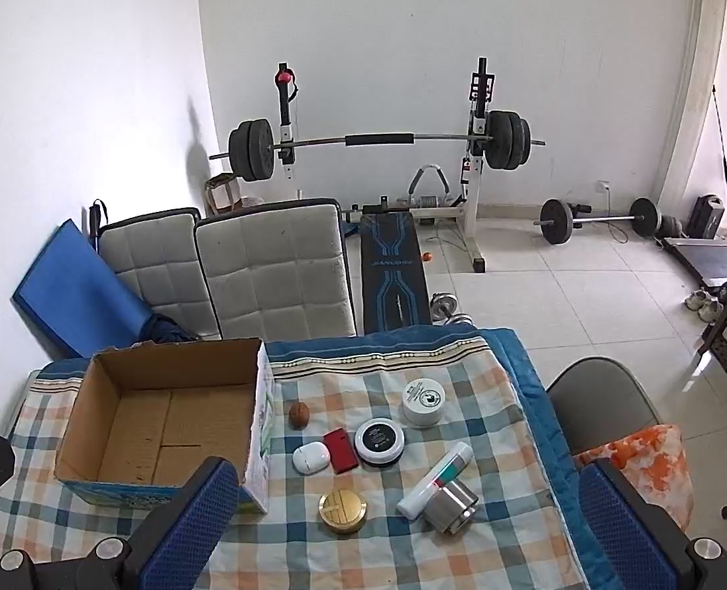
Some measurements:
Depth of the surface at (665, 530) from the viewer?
about 6 centimetres
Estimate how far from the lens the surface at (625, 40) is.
about 171 centimetres
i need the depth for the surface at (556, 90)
about 200 centimetres
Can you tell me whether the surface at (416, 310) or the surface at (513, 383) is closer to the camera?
the surface at (513, 383)
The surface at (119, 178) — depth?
about 126 centimetres
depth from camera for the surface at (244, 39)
about 184 centimetres
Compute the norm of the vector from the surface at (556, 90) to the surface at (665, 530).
about 255 centimetres
